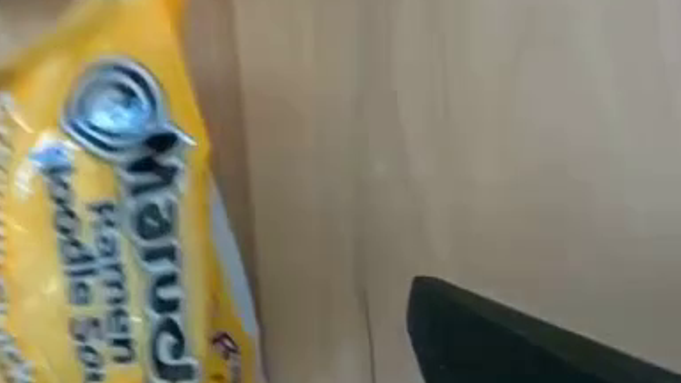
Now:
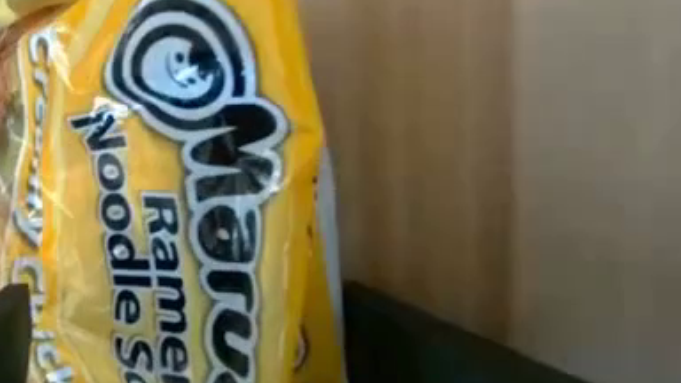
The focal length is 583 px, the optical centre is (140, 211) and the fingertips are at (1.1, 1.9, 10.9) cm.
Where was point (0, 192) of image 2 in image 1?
out of view
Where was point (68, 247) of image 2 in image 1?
[26, 256]
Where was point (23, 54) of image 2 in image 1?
out of view
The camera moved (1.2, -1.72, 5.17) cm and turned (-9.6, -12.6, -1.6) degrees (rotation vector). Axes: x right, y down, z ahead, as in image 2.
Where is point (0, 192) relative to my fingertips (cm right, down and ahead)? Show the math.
In image 1: out of view, so can't triangulate
Estimated depth ~ 10.7 cm
Right of the camera = (x - centre x) * depth / focal length = (0 - 140) * 10.7 / 583 = -2.6 cm
Down from the camera = (y - centre y) * depth / focal length = (192 - 211) * 10.7 / 583 = -0.3 cm
From the fingertips = (right, down, depth) - fingertips = (-2.6, -0.3, 10.7) - (1.1, 1.9, 10.9) = (-3.7, -2.2, -0.2) cm
Between the fingers? no
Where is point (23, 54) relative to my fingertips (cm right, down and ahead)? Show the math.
In image 1: out of view, so can't triangulate
Estimated depth ~ 9.7 cm
Right of the camera = (x - centre x) * depth / focal length = (23 - 140) * 9.7 / 583 = -1.9 cm
Down from the camera = (y - centre y) * depth / focal length = (54 - 211) * 9.7 / 583 = -2.6 cm
From the fingertips = (right, down, depth) - fingertips = (-1.9, -2.6, 9.7) - (1.1, 1.9, 10.9) = (-3.0, -4.5, -1.2) cm
Between the fingers? no
